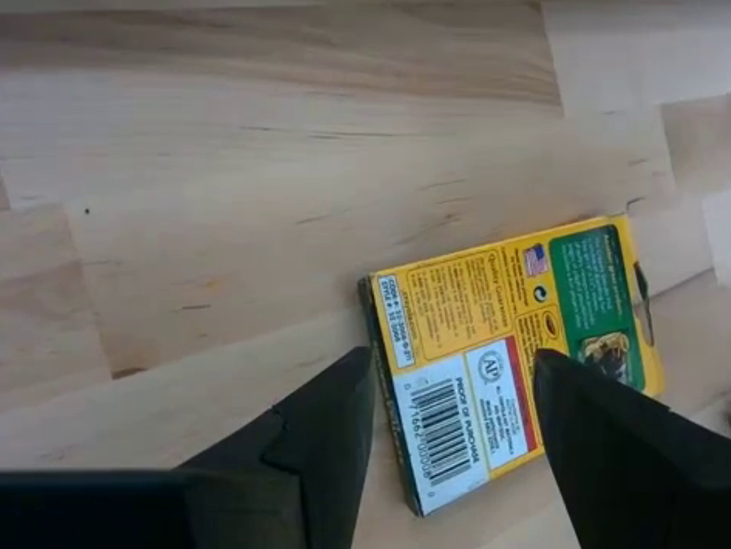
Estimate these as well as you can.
> Estimate how far from the lens the surface at [104, 33] is. (Unit: mm)
128 mm
> How far away from the viewer does the surface at [475, 130] sit (mm)?
166 mm
> Relative to the surface at [68, 390], how far back does the surface at [401, 40] sit (mm)?
37 mm
> Give me the depth of the surface at [10, 262]. (Unit: mm)
118 mm
> How far away does the surface at [365, 413] sit from the point where this was shot (mm)?
93 mm
> how far away is the surface at [251, 289] from the camera in this shot
(Unit: mm)
137 mm
